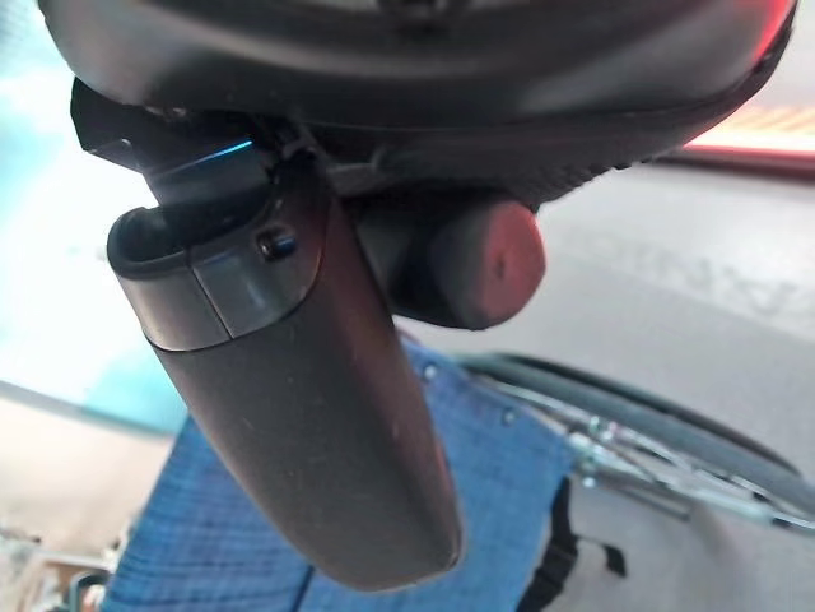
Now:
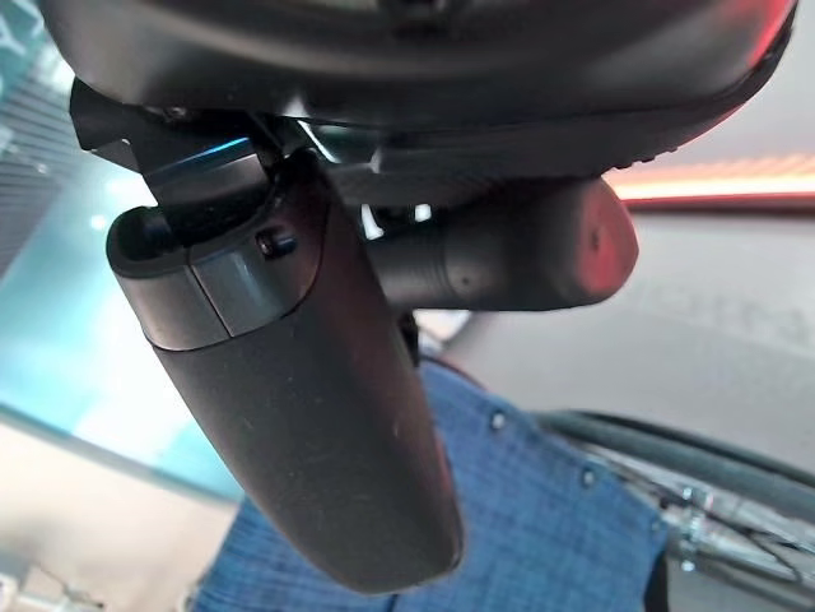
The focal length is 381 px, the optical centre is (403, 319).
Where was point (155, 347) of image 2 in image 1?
on the gripper
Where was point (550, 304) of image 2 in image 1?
moved
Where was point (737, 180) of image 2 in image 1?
hidden
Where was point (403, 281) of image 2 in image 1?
hidden
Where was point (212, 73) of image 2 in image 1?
on the gripper
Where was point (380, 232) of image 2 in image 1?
hidden
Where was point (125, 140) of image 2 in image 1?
on the gripper
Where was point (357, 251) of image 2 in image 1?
on the gripper
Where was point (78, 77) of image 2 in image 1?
on the gripper
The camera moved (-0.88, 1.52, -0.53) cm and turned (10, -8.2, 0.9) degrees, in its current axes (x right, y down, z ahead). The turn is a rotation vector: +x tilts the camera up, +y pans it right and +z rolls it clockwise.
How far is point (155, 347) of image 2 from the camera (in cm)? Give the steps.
Match in image 1: it moves with the camera, so can't triangulate
Depth by eye ≈ 5.5 cm
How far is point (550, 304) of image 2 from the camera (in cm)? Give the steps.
Match in image 1: it moved, so can't triangulate
Depth by eye ≈ 11.5 cm
